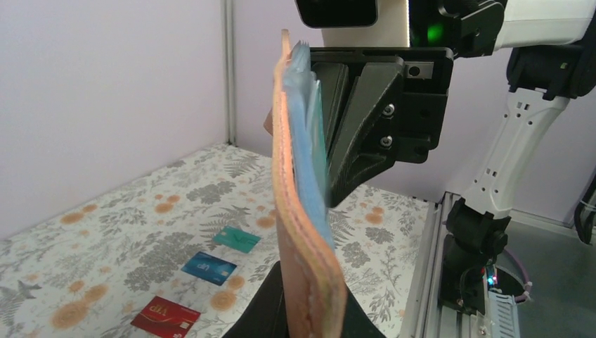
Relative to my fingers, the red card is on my left.
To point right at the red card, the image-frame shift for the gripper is down.
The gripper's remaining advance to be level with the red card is 0.24 m.
